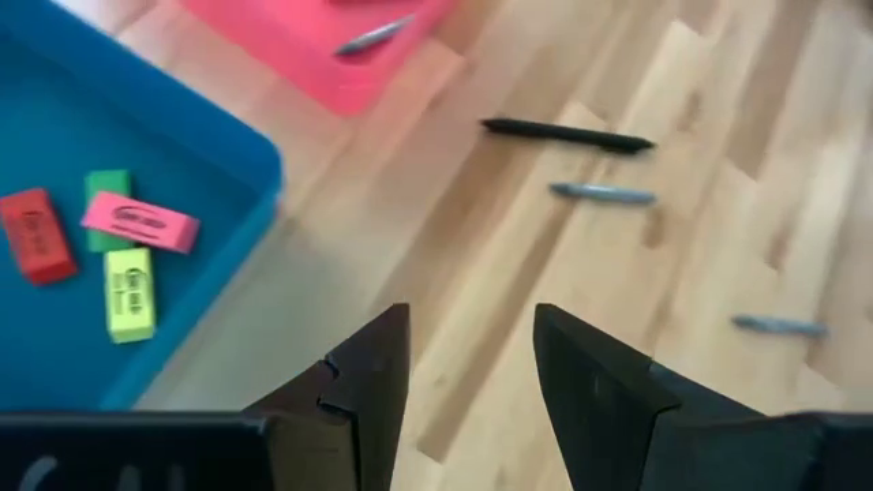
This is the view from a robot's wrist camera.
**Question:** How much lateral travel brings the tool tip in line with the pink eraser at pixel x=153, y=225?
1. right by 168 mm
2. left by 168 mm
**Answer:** 2.

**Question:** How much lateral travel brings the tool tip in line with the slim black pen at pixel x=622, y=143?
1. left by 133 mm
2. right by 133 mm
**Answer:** 2.

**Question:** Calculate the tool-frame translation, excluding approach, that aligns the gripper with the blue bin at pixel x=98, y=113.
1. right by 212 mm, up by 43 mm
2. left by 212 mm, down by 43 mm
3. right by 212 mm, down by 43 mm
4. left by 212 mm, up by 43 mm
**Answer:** 4.

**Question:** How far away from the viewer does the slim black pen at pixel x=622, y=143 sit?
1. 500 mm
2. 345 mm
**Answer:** 2.

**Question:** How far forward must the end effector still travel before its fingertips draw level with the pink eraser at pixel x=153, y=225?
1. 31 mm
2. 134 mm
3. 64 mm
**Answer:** 2.

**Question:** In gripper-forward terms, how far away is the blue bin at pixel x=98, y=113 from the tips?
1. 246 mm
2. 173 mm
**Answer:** 2.

